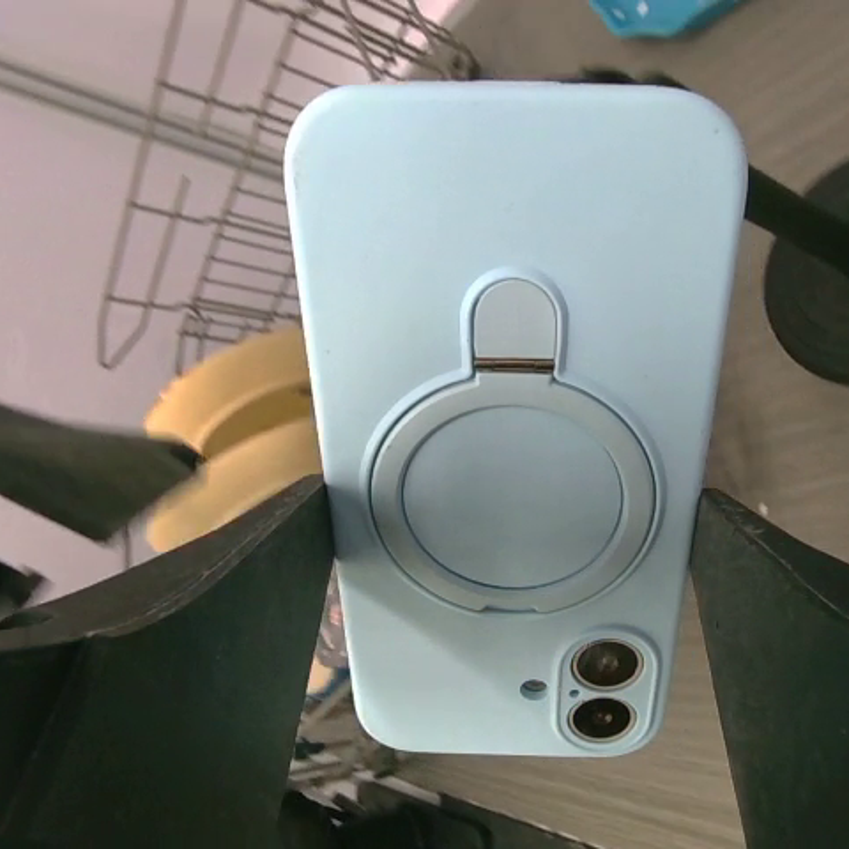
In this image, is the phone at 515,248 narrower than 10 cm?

Yes.

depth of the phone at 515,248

11.5 cm.

